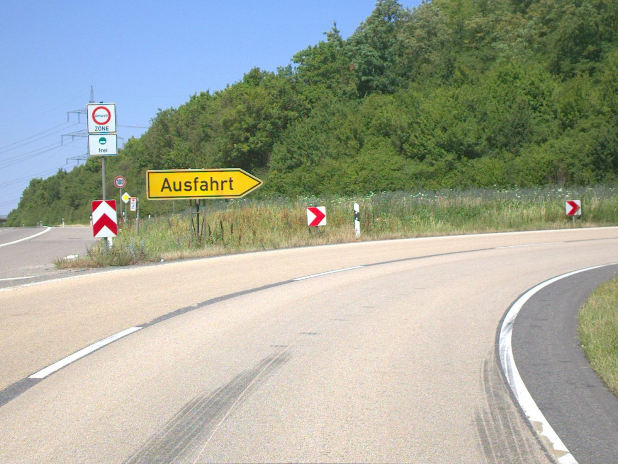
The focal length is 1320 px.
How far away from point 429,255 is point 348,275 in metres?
6.26

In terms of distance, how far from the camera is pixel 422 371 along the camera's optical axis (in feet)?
37.4

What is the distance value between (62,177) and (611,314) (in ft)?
46.4

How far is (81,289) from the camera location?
19440mm

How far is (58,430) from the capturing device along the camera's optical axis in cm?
832

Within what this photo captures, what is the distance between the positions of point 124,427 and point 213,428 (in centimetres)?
58

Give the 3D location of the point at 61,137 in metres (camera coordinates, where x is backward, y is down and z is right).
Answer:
(-26.90, -1.91, -5.03)

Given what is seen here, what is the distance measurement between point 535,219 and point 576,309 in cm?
2704

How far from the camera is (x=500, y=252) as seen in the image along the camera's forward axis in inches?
1153

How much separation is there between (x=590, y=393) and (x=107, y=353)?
14.5ft

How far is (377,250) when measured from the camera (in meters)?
29.4

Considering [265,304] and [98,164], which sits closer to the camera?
[265,304]

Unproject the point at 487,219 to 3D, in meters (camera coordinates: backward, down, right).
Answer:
(-44.29, -0.41, 5.95)

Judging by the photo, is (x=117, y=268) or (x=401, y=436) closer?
(x=401, y=436)

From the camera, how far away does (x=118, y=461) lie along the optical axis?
7.47 meters

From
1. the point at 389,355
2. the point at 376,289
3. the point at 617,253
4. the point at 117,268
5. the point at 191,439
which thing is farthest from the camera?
the point at 617,253

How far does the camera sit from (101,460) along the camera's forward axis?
7.48 metres

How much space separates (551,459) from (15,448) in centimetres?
317

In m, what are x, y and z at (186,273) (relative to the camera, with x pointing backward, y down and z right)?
(-22.66, 0.70, -2.10)

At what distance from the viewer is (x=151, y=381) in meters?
10.4

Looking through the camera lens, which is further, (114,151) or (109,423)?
(114,151)

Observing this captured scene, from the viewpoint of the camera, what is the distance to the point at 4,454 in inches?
299

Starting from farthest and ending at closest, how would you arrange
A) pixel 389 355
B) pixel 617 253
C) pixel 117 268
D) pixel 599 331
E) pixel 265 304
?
pixel 617 253 > pixel 117 268 > pixel 265 304 > pixel 599 331 > pixel 389 355
